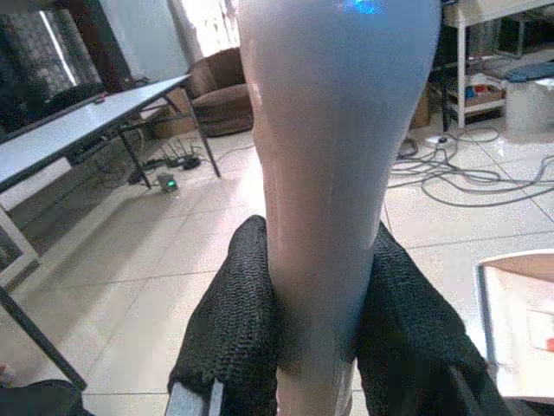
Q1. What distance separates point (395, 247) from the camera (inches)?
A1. Approximately 2.9 in

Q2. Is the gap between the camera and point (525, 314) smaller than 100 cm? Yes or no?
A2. Yes

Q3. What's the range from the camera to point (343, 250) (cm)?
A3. Approximately 5.6 cm

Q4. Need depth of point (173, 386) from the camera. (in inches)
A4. Approximately 2.4 in

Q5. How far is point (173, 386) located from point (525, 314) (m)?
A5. Approximately 0.671 m

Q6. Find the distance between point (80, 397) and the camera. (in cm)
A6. Approximately 86.5 cm

